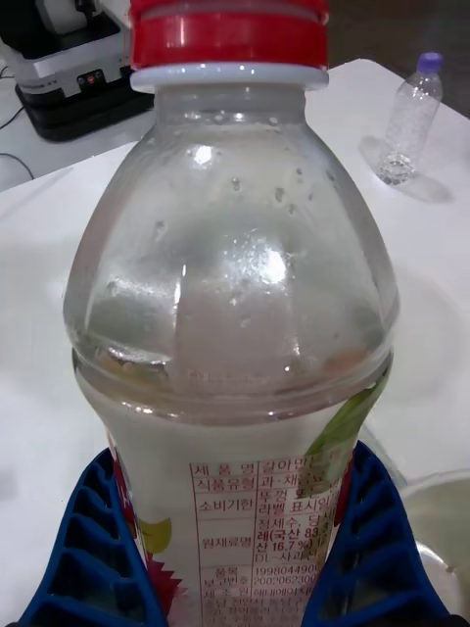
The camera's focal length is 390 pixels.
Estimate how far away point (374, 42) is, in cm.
256.0
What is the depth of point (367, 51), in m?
2.49
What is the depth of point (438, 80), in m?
0.56
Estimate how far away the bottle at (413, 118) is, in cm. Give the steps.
Physical size: about 6.2 cm
Opposite edges: (393, 111), (430, 125)
Apparent size = sqrt((430 - 393)^2 + (125 - 111)^2) = 40 px
Depth = focal length * physical size / apparent size = 390 * 6.2 / 40 = 60.5 cm
